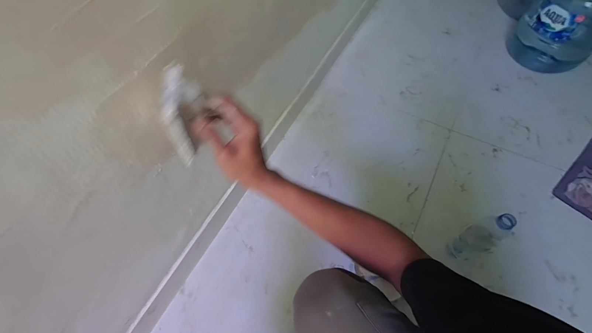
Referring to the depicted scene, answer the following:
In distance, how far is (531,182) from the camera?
2.838 ft

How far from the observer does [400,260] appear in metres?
0.429

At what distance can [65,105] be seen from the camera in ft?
1.014

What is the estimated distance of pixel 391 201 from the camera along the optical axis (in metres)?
0.882

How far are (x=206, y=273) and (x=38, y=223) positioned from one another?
0.490 meters

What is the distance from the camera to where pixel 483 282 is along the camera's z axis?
0.738 meters

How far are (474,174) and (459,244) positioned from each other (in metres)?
0.291

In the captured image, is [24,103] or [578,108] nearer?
[24,103]

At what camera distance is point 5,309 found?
0.346 metres

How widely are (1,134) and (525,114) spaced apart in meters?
1.289

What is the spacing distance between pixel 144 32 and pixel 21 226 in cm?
26.5

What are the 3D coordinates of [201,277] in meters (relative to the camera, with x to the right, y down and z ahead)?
(-0.253, 0.296, 0.769)

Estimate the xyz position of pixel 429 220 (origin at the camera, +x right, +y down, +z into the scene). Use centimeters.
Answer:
(38.6, 15.5, 83.2)

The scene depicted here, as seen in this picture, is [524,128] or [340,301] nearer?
[340,301]

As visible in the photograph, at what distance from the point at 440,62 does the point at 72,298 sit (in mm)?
1302

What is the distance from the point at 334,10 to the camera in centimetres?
91.5

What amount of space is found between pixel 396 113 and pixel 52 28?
959 mm

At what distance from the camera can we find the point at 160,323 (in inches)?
27.92

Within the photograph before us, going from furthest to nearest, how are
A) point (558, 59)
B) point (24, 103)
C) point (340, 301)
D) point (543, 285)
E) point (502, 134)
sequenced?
1. point (558, 59)
2. point (502, 134)
3. point (543, 285)
4. point (340, 301)
5. point (24, 103)

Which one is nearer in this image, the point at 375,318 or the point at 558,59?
the point at 375,318

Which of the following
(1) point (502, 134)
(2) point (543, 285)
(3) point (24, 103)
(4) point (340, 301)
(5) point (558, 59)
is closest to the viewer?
(3) point (24, 103)

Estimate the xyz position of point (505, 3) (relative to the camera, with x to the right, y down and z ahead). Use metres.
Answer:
(0.932, -0.728, 1.282)

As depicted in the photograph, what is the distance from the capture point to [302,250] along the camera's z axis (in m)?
0.781
